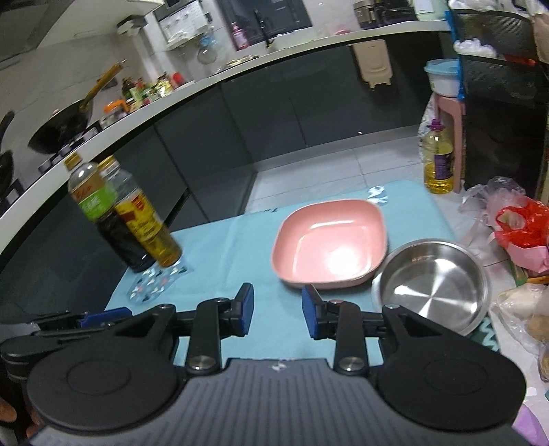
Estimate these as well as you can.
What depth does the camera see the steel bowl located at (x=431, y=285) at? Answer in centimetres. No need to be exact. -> The steel bowl located at (x=431, y=285) sits about 23 centimetres away.
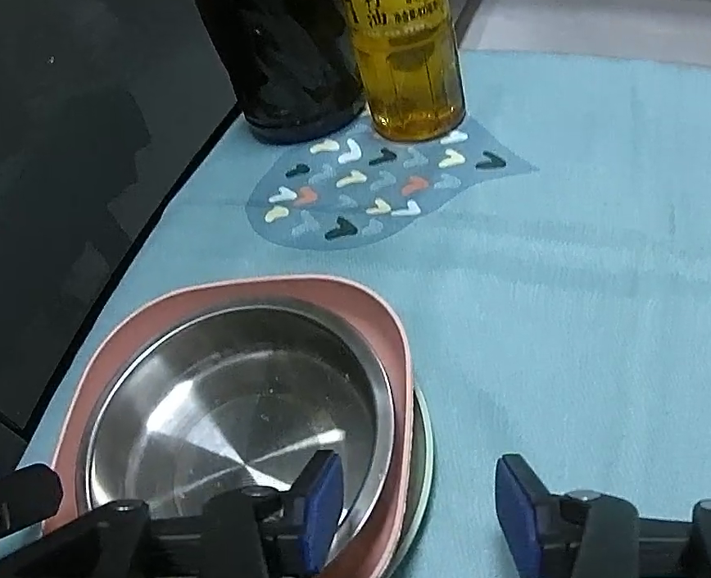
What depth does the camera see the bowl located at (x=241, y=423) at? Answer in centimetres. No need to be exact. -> The bowl located at (x=241, y=423) sits about 19 centimetres away.
